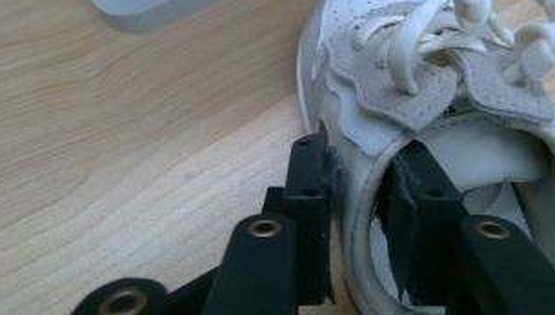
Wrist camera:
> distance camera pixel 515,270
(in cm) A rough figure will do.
6 cm.
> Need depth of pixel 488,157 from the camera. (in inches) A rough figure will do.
4 in.
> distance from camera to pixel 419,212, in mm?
72 mm.
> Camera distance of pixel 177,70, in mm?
185 mm.
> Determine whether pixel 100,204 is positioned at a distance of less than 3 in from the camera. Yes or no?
No.
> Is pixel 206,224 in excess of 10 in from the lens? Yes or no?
No.
